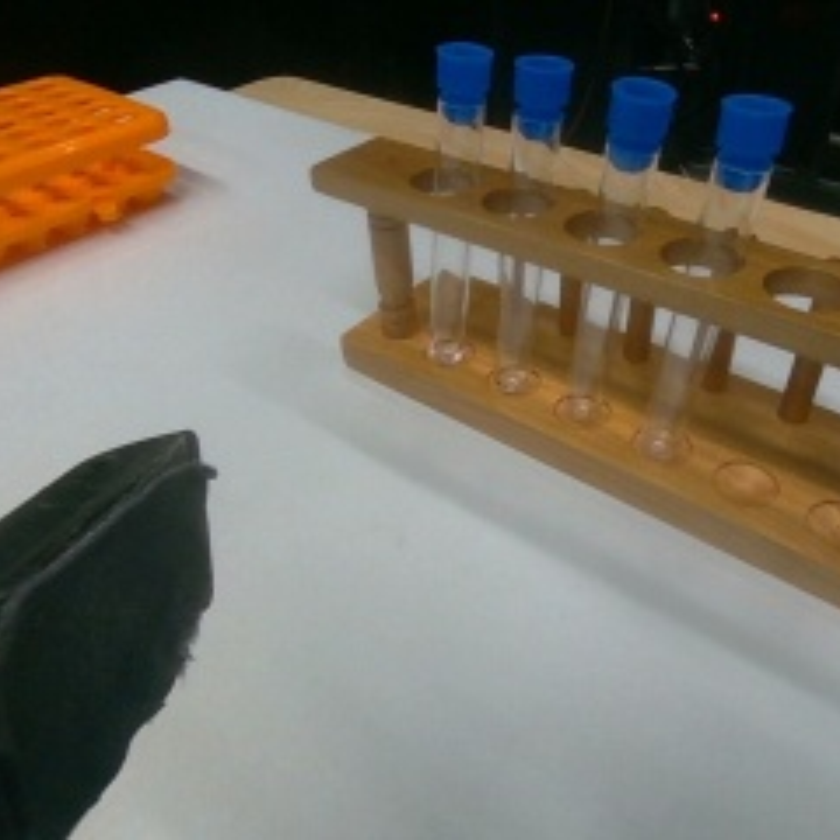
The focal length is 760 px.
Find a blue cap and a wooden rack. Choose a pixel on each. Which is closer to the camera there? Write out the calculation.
Blue cap: pixel (642, 96), depth ≈ 19.3 cm
Wooden rack: pixel (806, 488), depth ≈ 23.6 cm
Compare the depths: 19.3 < 23.6
Closer to the camera: blue cap
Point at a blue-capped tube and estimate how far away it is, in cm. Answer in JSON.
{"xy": [467, 57], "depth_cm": 21.8}
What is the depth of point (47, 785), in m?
0.061
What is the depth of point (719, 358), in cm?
26.5
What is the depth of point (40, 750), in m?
0.060
